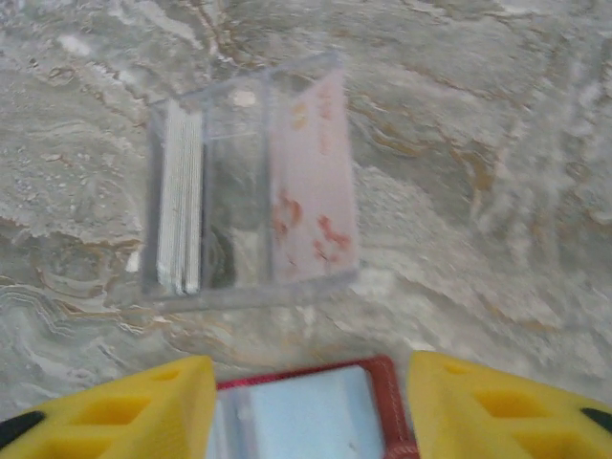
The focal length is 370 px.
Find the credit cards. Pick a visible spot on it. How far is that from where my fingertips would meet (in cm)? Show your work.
Where the fingertips would meet: at (311, 371), depth ≈ 9.3 cm
Credit cards: at (180, 206), depth ≈ 16.6 cm
Ahead = object depth - fingertip depth = 16.6 - 9.3 = 7.3 cm
Right of the fingertips ≈ -5.8 cm
Down from the fingertips ≈ -4.6 cm
Total distance = sqrt(ahead^2 + right^2 + down^2) = sqrt(7.3^2 + (-5.8)^2 + (-4.6)^2) = 10.4 cm
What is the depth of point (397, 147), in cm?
21.6
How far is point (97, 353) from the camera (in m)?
0.211
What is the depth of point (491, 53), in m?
0.222
